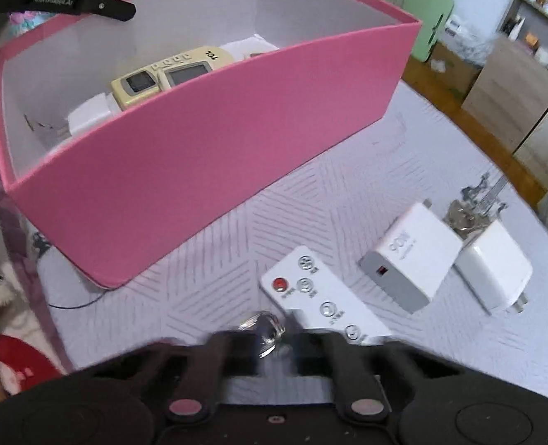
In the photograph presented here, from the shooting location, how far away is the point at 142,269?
0.575ft

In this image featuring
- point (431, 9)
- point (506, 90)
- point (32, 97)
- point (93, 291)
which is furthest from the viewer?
point (431, 9)

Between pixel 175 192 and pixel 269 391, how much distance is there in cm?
11.0

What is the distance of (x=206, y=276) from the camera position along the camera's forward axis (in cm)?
18.2

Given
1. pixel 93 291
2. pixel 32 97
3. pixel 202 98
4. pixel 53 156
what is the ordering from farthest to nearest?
1. pixel 32 97
2. pixel 93 291
3. pixel 202 98
4. pixel 53 156

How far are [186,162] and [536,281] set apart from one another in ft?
0.972

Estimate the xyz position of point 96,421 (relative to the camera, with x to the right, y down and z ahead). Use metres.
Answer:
(-0.035, 0.038, 0.044)

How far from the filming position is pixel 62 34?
0.595ft

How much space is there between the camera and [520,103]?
4.077 ft

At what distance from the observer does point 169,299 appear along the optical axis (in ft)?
0.566

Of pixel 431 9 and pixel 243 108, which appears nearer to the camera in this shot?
pixel 243 108

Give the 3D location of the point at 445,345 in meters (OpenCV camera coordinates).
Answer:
(0.115, 0.080, 0.171)

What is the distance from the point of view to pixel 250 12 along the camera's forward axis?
1.011ft

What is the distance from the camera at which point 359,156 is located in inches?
9.69

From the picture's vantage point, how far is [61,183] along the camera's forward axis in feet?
0.305

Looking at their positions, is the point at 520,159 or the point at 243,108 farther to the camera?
the point at 520,159

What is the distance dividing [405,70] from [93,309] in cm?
213.5

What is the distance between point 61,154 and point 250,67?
84 mm

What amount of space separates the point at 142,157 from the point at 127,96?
17.5cm

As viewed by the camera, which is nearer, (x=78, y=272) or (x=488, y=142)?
(x=78, y=272)

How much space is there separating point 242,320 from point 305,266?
0.167ft

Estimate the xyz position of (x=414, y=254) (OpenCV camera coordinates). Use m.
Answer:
(0.085, 0.018, 0.174)

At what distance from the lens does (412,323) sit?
17.8 centimetres
